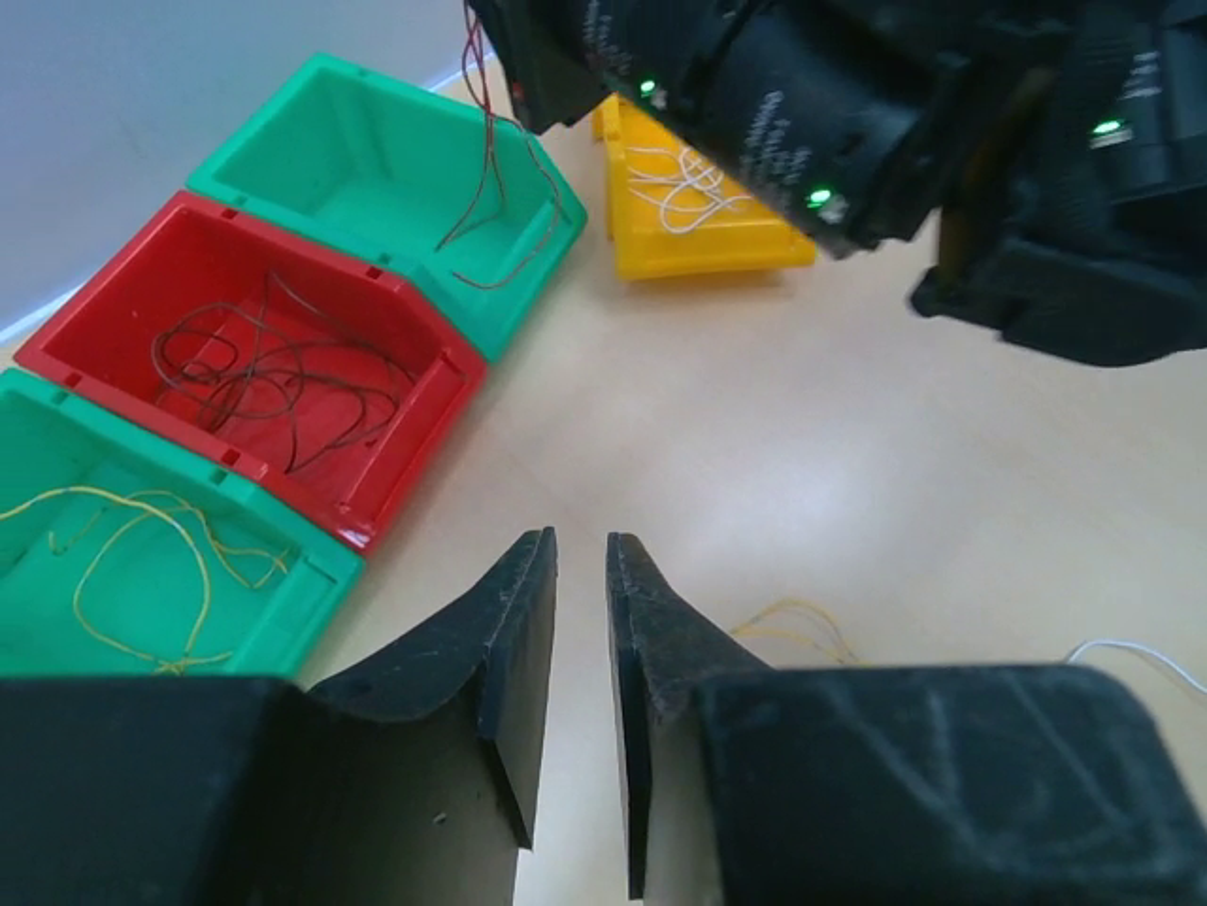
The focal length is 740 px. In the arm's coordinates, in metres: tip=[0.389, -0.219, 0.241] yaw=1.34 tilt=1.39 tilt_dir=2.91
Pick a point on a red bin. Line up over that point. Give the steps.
Red bin: pixel (266, 370)
Going straight down, the gripper lands at: (599, 726)
Gap right in the image ≈ -0.189 m
Gap up in the image ≈ 0.192 m
Image right, in the arm's axes = (cos(yaw), sin(yaw)) = (cos(1.34), sin(1.34)) = (0.229, 0.973)
Image up, in the arm's axes = (-sin(yaw), cos(yaw)) = (-0.973, 0.229)
Move = gap right · image right + gap up · image up = -0.189 · (0.229, 0.973) + 0.192 · (-0.973, 0.229) = (-0.230, -0.140) m
Target = tip + move = (0.389, -0.219) + (-0.230, -0.140) = (0.159, -0.359) m
Distance to move = √((-0.230)² + (-0.140)²) = 0.269 m
Lined up before moving (within 0.02 m)? 0.269 ≥ 0.02, so no
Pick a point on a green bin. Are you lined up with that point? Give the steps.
Green bin: pixel (387, 182)
Going straight down, the gripper lands at: (599, 726)
Gap right in the image ≈ -0.136 m
Gap up in the image ≈ 0.334 m
Image right, in the arm's axes = (cos(yaw), sin(yaw)) = (cos(1.34), sin(1.34)) = (0.229, 0.973)
Image up, in the arm's axes = (-sin(yaw), cos(yaw)) = (-0.973, 0.229)
Move = gap right · image right + gap up · image up = -0.136 · (0.229, 0.973) + 0.334 · (-0.973, 0.229) = (-0.356, -0.056) m
Target = tip + move = (0.389, -0.219) + (-0.356, -0.056) = (0.033, -0.275) m
Distance to move = √((-0.356)² + (-0.056)²) = 0.360 m
Lined up (within 0.02 m)? 0.360 ≥ 0.02, so no
